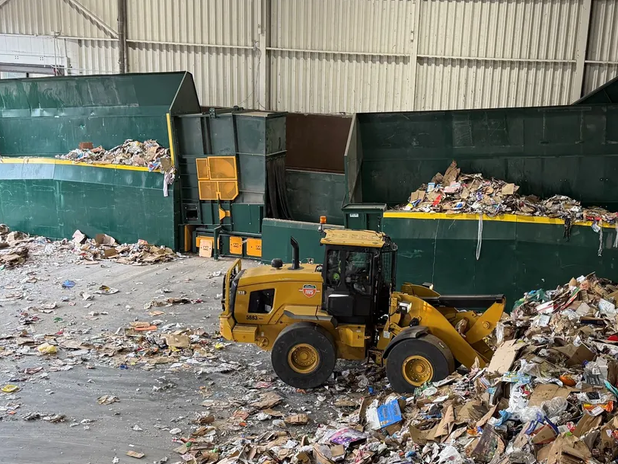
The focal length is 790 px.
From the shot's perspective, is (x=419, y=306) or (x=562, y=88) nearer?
(x=419, y=306)

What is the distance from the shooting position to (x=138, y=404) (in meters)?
8.38

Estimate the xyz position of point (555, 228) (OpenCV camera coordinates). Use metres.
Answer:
(3.50, -0.04, 10.91)

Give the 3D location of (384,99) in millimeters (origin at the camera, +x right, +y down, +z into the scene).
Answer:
(1794, -3090, 18499)

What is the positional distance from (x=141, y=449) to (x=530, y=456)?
412 cm

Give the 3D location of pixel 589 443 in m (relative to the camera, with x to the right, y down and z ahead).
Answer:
(1.60, 1.20, 4.31)

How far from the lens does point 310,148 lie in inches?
730

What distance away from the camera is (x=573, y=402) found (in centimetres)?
498

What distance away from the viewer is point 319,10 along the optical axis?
18804mm

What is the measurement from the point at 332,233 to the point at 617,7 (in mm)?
10789

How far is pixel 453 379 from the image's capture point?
24.8 ft

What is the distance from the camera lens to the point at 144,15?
2053 centimetres

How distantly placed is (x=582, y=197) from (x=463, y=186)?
1.83m

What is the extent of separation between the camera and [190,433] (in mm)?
7751

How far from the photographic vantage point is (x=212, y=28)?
19.9m

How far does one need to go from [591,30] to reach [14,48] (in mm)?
14794

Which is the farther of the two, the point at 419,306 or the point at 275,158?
the point at 275,158

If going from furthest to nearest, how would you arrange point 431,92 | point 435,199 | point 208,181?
point 431,92
point 208,181
point 435,199

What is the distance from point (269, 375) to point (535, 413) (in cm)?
479

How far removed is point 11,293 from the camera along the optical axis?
12.3 metres

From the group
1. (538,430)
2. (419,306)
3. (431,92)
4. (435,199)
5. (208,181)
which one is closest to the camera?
(538,430)

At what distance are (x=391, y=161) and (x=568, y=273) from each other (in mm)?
3531

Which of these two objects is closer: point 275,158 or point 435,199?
point 435,199
